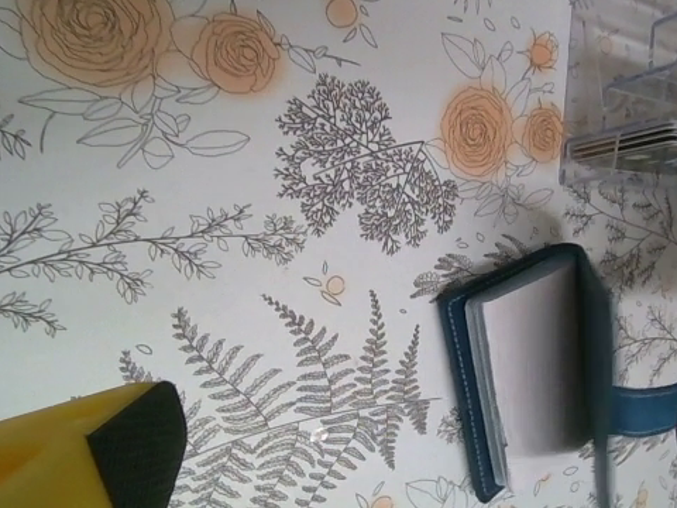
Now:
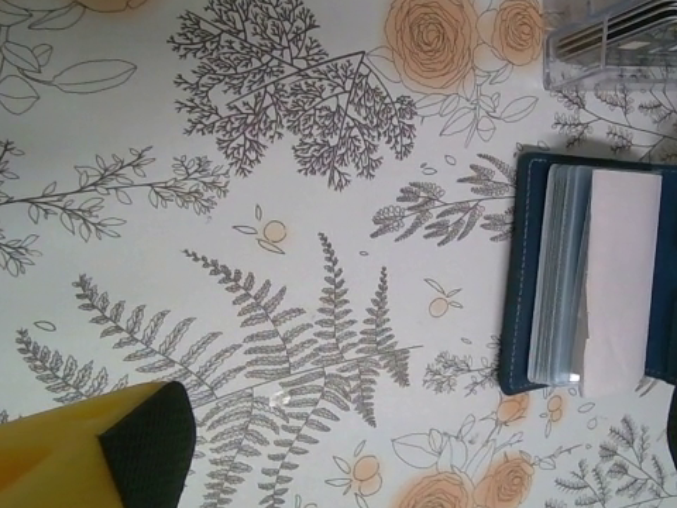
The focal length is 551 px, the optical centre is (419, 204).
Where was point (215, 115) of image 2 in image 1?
[303, 182]
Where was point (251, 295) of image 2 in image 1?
[309, 339]
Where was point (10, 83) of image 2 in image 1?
[154, 144]
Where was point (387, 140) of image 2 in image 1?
[432, 216]
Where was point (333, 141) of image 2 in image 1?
[390, 213]
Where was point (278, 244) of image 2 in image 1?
[337, 296]
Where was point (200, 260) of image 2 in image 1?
[274, 304]
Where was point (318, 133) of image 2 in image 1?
[379, 205]
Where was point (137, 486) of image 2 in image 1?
on the gripper
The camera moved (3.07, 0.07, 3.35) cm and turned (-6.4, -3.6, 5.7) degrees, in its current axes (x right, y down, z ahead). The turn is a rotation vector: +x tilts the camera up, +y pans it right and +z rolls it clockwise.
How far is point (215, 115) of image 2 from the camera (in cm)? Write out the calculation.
Match in image 1: (303, 182)
Lens distortion: small
Without the rotation = (303, 182) rotated by (6.4, 3.6, -5.7) degrees = (333, 130)
Shift in x = 333 − 215 = 118 px
Pixels from centre = 333 − 419 = -86 px
Depth = (focal length × move right − pixels from centre × move ahead) ÷ shift = (551 × 3.07 − (-86) × 3.35) ÷ 118 = (1691.57 − (-288.1)) ÷ 118 = 1979.67 ÷ 118 = 16.8 cm
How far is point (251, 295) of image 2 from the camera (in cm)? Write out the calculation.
Match in image 1: (309, 339)
Lens distortion: small
Without the rotation = (309, 339) rotated by (6.4, 3.6, -5.7) degrees = (357, 283)
Shift in x = 357 − 251 = 106 px
Pixels from centre = 357 − 419 = -62 px
Depth = (focal length × move right − pixels from centre × move ahead) ÷ shift = (551 × 3.07 − (-62) × 3.35) ÷ 106 = (1691.57 − (-207.7)) ÷ 106 = 1899.27 ÷ 106 = 17.9 cm
